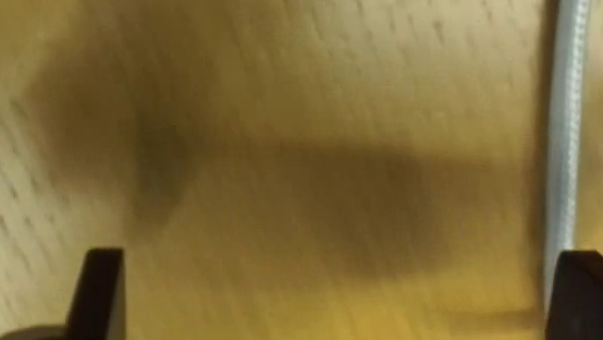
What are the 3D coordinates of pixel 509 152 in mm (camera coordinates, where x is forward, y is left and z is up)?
(193, -47, 4)

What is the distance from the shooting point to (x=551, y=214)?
7.79 inches

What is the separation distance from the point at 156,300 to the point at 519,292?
0.293 feet

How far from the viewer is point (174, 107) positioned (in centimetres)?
17.7

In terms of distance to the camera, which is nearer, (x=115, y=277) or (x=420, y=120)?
(x=115, y=277)

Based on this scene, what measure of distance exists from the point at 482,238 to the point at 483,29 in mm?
50

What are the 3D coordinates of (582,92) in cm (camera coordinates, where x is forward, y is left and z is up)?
(19.1, -6.2, 1.8)

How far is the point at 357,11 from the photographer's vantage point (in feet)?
0.582

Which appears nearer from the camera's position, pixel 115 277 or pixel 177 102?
pixel 115 277

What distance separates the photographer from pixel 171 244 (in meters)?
0.188

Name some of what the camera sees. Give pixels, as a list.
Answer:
- rope (568, 55)

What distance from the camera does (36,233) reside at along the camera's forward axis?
18.2cm

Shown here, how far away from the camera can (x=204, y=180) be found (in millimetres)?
184

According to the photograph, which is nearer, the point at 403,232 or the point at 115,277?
the point at 115,277

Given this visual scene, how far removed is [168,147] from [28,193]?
0.034 m

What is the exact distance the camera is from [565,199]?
0.643ft

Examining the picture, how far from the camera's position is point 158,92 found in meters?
0.176

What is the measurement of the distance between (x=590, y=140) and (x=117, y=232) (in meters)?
0.112
